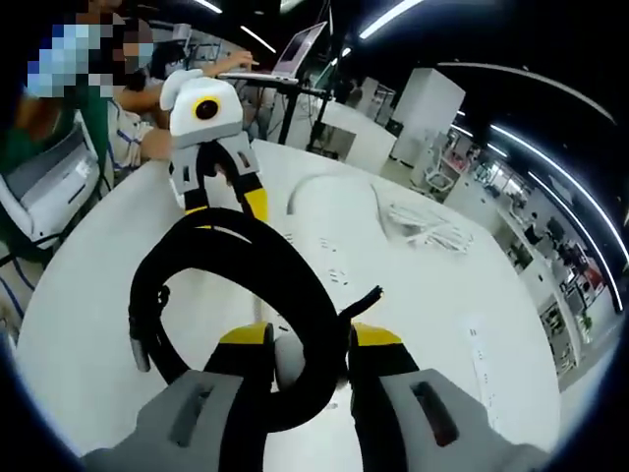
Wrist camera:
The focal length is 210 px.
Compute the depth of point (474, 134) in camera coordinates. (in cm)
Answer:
325 cm
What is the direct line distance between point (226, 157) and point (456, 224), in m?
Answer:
0.66 m
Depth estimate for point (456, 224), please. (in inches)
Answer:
22 in
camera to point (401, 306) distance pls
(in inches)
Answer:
9 in
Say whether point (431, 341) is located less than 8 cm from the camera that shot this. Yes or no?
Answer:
no
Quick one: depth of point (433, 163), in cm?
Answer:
258 cm
